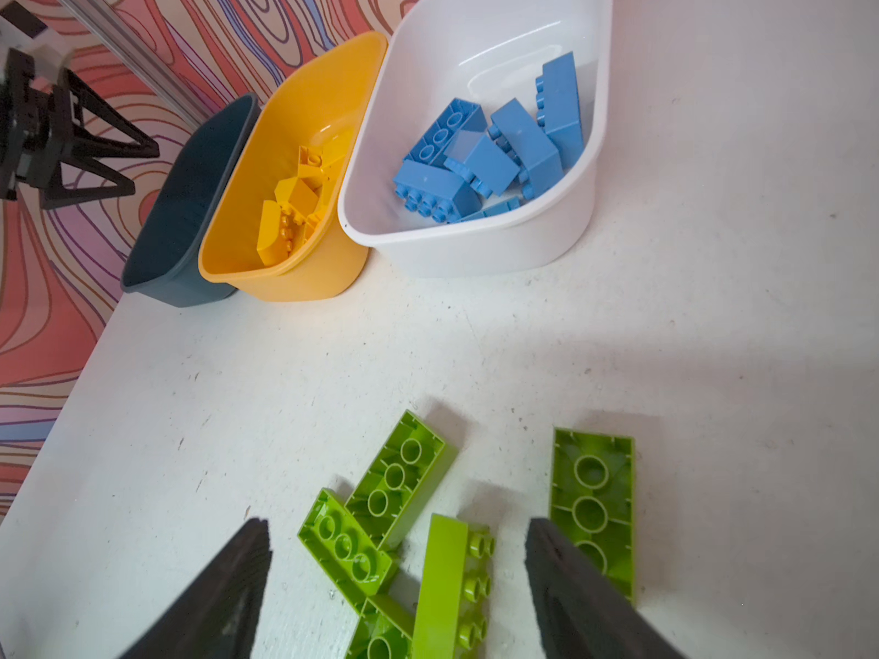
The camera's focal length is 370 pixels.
Compared with the lime green brick at column 415, row 458, is the yellow tub at column 320, row 101 farther from the camera or closer to it?
Farther.
On screen, must the lime green brick at column 415, row 458 move down or up to reach the yellow tub at column 320, row 101?
Up.
Is the lime green brick at column 415, row 458 narrow enough for the robot's fingers, which open to 6.6 cm?
Yes.
